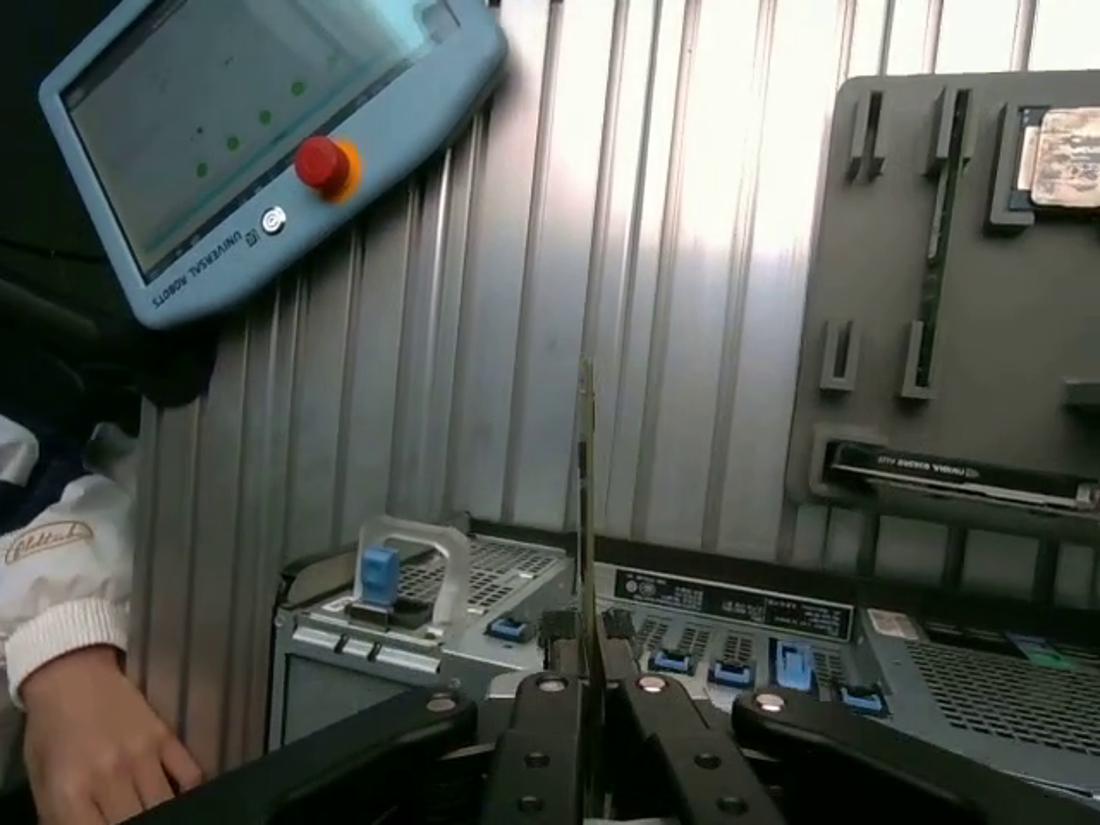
The red stop button measures 3.2 cm across.
From the lens, the red stop button is about 37.7 cm away.
